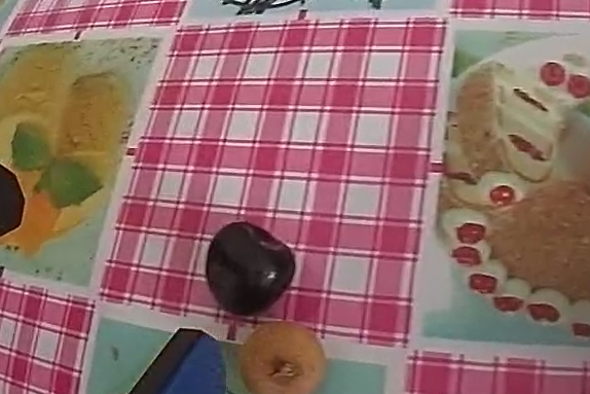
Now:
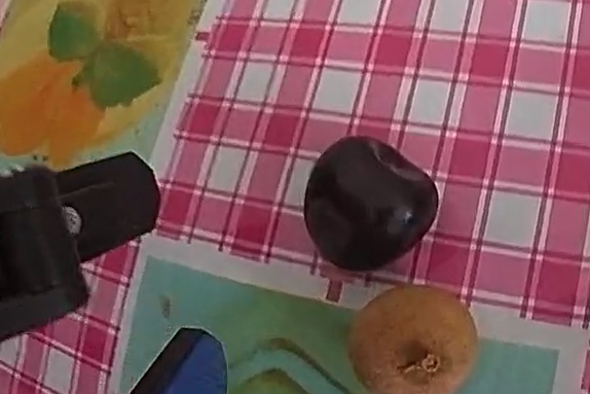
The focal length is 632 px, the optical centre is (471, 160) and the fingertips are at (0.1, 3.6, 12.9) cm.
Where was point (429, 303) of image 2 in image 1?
[288, 332]
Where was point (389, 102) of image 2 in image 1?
[264, 197]
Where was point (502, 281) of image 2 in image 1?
[344, 318]
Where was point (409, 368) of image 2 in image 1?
[275, 375]
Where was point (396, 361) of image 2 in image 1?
[266, 370]
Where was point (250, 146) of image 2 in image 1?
[169, 233]
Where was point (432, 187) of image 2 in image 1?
[290, 254]
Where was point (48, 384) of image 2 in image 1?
out of view
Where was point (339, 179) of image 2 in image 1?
[227, 252]
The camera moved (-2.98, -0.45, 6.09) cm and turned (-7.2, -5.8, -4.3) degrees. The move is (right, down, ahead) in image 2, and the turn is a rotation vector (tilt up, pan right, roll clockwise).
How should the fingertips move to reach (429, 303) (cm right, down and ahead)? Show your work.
Match in image 1: (288, 332)
Lens distortion: too large to triangulate
Estimated depth ≈ 12.2 cm
Right of the camera = (x - centre x) × depth / focal length = (429 - 471) × 12.2 / 632 = -0.8 cm
Down from the camera = (y - centre y) × depth / focal length = (303 - 160) × 12.2 / 632 = 2.8 cm
Offset = (right, down, depth) - fingertips = (-0.8, 2.8, 12.2) - (0.1, 3.6, 12.9) = (-0.9, -0.8, -0.7) cm
Would the fingertips close on that exact spot? yes
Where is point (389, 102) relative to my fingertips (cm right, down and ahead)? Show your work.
Match in image 1: (264, 197)
Lens distortion: too large to triangulate
Estimated depth ≈ 15.9 cm
Right of the camera = (x - centre x) × depth / focal length = (389 - 471) × 15.9 / 632 = -2.1 cm
Down from the camera = (y - centre y) × depth / focal length = (102 - 160) × 15.9 / 632 = -1.5 cm
Offset = (right, down, depth) - fingertips = (-2.1, -1.5, 15.9) - (0.1, 3.6, 12.9) = (-2.2, -5.1, 3.0) cm
Would the fingertips close on that exact spot? no
